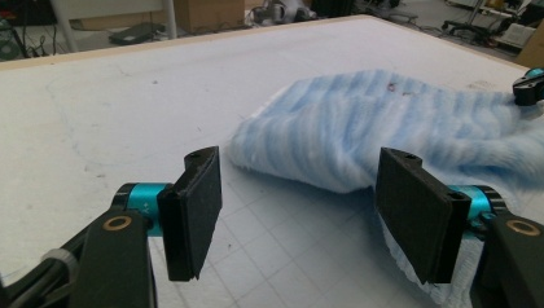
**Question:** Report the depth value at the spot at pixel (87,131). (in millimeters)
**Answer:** Roughly 231 millimeters

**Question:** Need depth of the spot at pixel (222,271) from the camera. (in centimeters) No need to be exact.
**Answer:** Roughly 15 centimeters

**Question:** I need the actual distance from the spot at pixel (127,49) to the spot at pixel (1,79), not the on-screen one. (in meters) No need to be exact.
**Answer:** Roughly 0.14 meters

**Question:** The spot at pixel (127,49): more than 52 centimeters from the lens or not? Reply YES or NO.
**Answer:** NO

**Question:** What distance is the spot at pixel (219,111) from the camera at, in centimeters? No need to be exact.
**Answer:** Roughly 27 centimeters

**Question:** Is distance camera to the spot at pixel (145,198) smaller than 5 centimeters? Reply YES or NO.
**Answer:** NO

